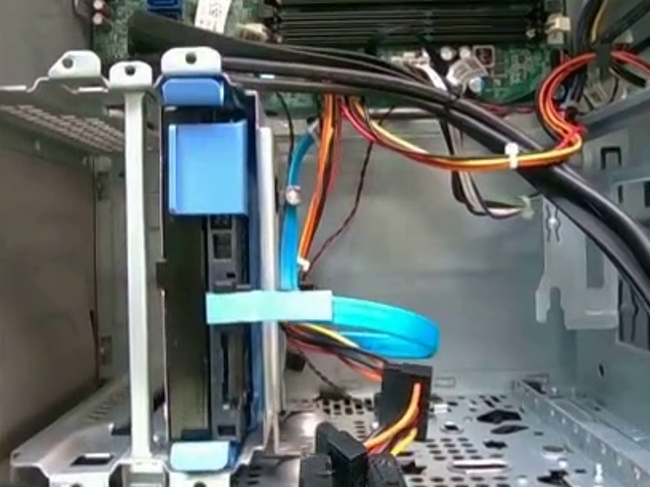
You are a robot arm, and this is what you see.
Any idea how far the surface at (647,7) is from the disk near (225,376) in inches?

10.7 inches

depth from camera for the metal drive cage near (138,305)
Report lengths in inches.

7.3 inches

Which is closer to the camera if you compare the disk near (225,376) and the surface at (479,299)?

the disk near (225,376)

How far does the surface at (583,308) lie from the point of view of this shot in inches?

11.2 inches

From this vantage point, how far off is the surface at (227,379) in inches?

7.4 inches

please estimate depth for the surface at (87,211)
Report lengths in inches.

12.7 inches

